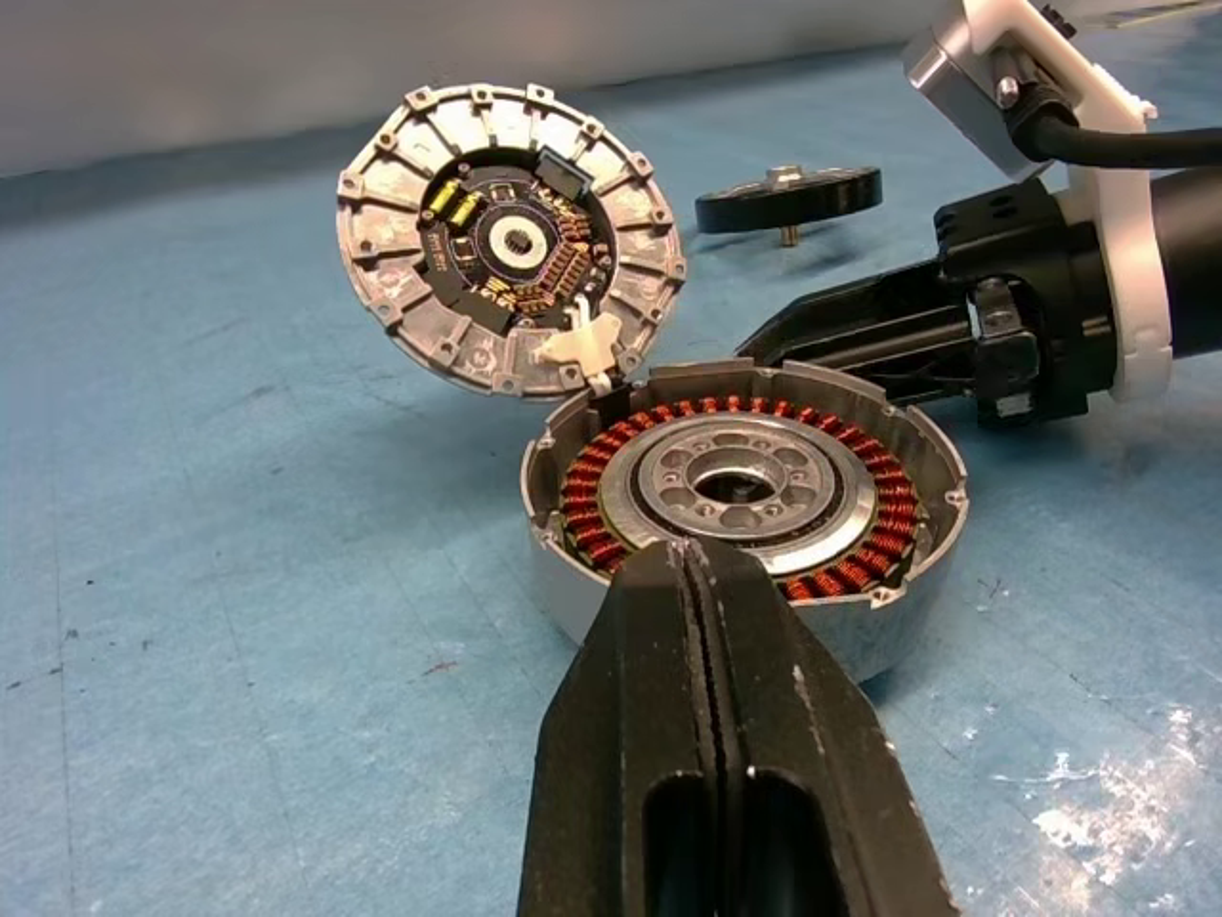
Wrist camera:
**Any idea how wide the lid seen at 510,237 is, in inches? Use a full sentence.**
Width-wise, the lid seen at 510,237 comes in at 3.5 inches.

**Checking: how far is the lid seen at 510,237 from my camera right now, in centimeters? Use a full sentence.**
The lid seen at 510,237 lies at roughly 20.1 centimeters from the camera.

